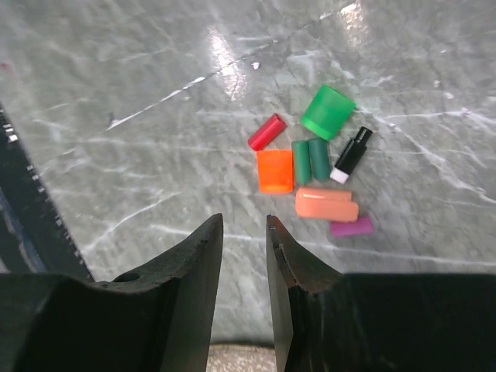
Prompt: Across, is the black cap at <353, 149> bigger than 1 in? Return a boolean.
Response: false

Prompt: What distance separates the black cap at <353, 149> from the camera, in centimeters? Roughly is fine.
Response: 21 cm

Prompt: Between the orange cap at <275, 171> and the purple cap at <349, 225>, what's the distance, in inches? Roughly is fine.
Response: 3 in

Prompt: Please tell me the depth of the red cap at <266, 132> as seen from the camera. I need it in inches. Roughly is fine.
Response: 9 in

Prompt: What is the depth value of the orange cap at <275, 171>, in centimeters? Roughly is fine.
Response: 23 cm

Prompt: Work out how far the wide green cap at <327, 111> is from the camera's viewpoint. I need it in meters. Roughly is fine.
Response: 0.20 m

